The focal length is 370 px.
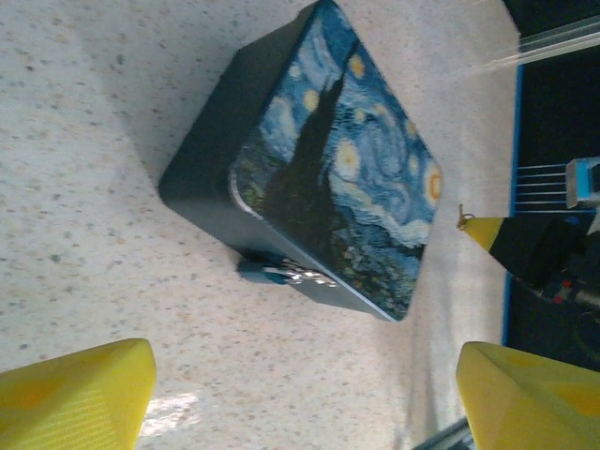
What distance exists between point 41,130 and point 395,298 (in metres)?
0.22

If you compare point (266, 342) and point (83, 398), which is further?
point (266, 342)

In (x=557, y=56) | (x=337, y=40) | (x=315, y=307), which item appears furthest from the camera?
(x=557, y=56)

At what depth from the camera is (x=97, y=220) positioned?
0.18 metres

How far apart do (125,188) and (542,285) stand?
12.96 inches

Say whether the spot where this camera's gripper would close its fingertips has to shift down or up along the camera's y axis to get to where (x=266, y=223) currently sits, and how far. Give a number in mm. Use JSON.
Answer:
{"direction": "up", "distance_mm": 35}

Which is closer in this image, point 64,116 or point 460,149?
point 64,116

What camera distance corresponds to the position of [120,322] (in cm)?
19.0

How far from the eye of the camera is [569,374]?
0.231ft

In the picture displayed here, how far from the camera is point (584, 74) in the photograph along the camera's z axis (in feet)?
2.32

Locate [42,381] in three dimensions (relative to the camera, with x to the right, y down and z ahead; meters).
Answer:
(-0.050, 0.030, 0.070)

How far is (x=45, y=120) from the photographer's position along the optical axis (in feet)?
0.54

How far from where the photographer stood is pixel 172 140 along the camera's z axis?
0.21m

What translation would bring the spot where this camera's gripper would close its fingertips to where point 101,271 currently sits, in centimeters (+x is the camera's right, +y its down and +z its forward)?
(-10.2, -1.1, 9.0)

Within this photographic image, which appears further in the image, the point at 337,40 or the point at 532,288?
the point at 532,288

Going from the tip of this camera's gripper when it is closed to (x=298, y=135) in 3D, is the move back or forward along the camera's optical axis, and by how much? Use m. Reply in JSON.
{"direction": "forward", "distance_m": 0.083}

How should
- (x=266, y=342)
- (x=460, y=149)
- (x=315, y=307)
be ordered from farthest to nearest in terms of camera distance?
(x=460, y=149) → (x=315, y=307) → (x=266, y=342)

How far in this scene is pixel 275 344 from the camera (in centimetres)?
26.9

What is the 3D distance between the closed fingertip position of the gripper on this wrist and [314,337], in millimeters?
215

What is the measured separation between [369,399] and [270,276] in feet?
0.69

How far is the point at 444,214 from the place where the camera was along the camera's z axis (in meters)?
0.48

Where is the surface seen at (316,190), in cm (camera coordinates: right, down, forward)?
(0.8, -1.7, 18.6)

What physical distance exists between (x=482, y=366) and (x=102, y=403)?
8.0 cm

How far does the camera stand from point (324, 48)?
0.619 ft

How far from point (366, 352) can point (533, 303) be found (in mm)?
519

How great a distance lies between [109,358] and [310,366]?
0.24 m

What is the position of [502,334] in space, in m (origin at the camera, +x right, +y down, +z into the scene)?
(0.379, 0.205, 0.678)
